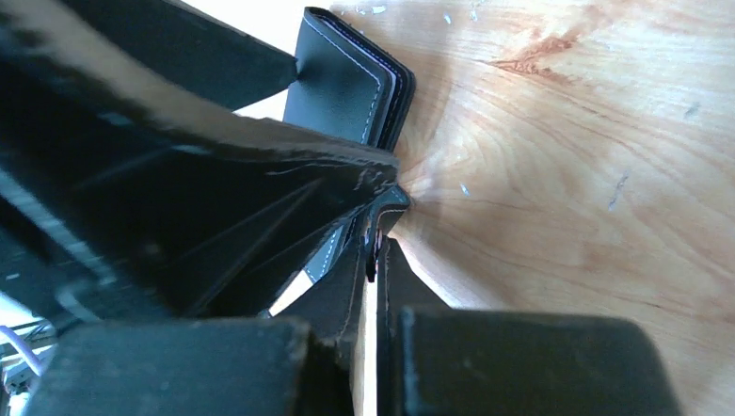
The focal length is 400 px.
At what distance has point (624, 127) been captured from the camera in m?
0.088

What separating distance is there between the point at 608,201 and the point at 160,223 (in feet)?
0.325

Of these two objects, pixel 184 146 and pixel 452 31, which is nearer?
pixel 184 146

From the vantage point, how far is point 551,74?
0.329ft

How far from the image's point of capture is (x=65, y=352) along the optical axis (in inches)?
1.31

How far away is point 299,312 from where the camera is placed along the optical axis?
8.2 centimetres

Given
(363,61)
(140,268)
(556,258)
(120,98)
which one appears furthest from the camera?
(363,61)

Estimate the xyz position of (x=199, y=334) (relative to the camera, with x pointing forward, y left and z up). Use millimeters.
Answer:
(34, 14, -10)

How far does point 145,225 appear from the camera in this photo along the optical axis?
0.080m

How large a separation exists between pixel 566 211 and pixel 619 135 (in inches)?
0.88

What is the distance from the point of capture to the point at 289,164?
95 millimetres

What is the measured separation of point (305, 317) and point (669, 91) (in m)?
0.086

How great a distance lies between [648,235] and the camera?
8.7cm

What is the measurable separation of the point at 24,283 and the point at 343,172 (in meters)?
0.074

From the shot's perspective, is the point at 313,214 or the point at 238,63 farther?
the point at 238,63

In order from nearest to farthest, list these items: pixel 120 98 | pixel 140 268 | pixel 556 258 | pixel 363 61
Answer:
pixel 120 98 → pixel 140 268 → pixel 556 258 → pixel 363 61

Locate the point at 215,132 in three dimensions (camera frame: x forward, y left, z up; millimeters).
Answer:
(72, 27, 14)

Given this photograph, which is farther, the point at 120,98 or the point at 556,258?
the point at 556,258

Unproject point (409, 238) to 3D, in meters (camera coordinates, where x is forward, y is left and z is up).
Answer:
(0.155, -0.016, -0.012)

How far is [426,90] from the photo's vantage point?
5.42 inches

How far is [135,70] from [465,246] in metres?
0.103

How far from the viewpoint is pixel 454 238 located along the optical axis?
0.136 meters

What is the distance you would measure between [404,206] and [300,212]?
53 millimetres
